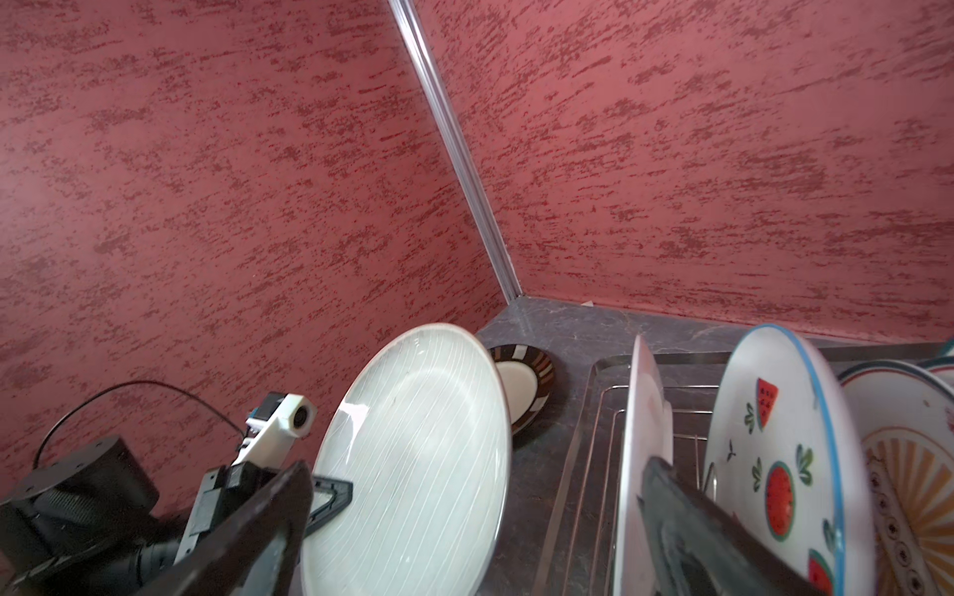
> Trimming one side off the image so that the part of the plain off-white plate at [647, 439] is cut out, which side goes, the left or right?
right
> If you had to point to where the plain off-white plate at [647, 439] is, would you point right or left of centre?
right
